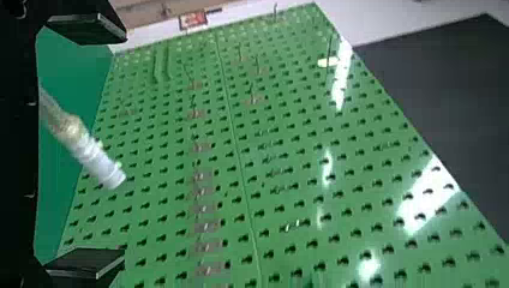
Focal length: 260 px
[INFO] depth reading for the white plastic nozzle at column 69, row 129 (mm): 369
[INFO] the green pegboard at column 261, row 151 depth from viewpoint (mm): 748
